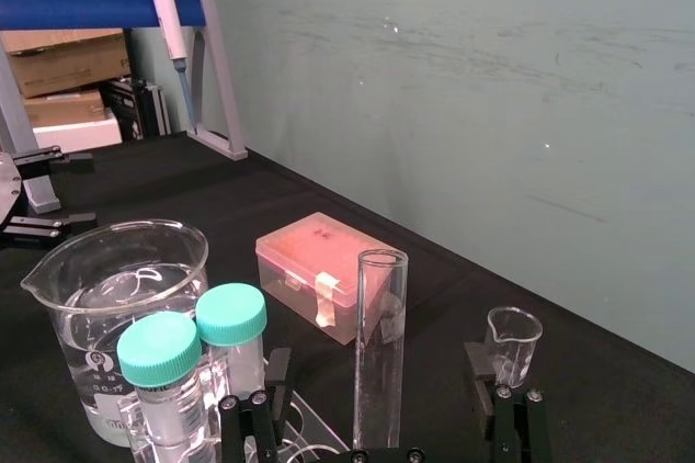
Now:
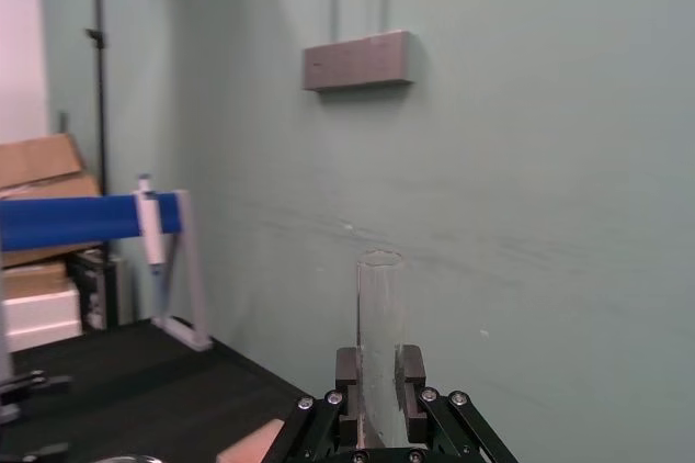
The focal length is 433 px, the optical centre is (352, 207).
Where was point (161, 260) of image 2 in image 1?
[184, 55]
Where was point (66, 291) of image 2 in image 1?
[106, 120]
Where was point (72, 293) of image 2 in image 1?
[112, 122]
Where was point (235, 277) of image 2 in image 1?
[270, 98]
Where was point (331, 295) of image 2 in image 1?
[374, 112]
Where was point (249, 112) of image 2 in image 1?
out of view
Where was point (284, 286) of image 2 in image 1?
[322, 105]
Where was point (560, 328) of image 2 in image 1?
[643, 137]
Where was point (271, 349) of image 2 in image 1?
[310, 172]
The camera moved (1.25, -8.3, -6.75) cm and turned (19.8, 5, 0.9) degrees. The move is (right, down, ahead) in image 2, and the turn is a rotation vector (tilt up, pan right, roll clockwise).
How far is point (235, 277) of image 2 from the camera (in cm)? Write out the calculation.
Same point in image 1: (270, 98)
Lens distortion: small
Corrected for the turn = (270, 98) rotated by (-19.8, -5, -0.9) degrees = (232, 251)
Disparity in y = 251 − 277 = -26 px
Pixels from centre = 251 − 207 = 44 px
Depth = (focal length × move down − pixels from centre × move ahead) / disparity = (433 × (-8.3) − 44 × (-6.75)) / (-26) = (-3593.9 − (-297)) / (-26) = -3296.9 / (-26) = 126.8 cm
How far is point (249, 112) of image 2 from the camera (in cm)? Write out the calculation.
Same point in image 1: out of view, so can't triangulate
Estimated depth ≈ 113.9 cm
